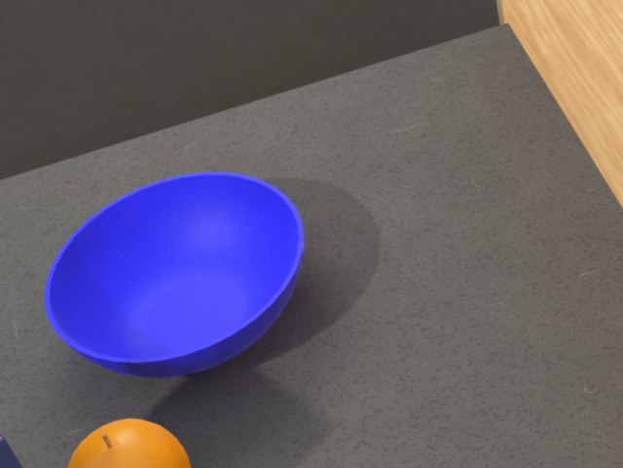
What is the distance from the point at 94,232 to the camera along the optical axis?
82.5 centimetres

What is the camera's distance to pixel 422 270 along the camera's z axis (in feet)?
2.60

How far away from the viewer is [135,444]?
660mm

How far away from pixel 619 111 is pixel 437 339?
0.17 m

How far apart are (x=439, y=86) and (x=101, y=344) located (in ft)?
1.06

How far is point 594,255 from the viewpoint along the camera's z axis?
2.520 feet

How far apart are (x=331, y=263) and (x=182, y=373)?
0.14 m

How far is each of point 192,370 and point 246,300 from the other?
85 millimetres

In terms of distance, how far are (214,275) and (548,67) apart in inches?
10.88

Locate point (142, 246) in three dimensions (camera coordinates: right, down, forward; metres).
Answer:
(-0.113, 0.008, 0.840)

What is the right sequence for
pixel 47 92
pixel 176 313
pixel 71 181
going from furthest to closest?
1. pixel 47 92
2. pixel 71 181
3. pixel 176 313

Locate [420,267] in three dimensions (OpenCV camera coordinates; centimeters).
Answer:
(6.9, 2.1, 79.6)

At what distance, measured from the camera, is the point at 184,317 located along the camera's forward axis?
31.74 inches

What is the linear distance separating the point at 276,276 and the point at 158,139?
8.49 inches

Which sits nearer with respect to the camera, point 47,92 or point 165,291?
point 165,291

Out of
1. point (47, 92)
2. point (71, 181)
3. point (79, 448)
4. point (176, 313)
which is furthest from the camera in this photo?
point (47, 92)

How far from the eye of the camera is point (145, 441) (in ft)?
2.17

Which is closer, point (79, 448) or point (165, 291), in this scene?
point (79, 448)

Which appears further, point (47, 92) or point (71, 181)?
point (47, 92)

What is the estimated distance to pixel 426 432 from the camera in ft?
2.29

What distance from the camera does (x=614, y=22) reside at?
685mm

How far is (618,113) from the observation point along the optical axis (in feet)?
2.41

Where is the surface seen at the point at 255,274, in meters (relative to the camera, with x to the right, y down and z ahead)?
(-0.036, 0.026, 0.816)
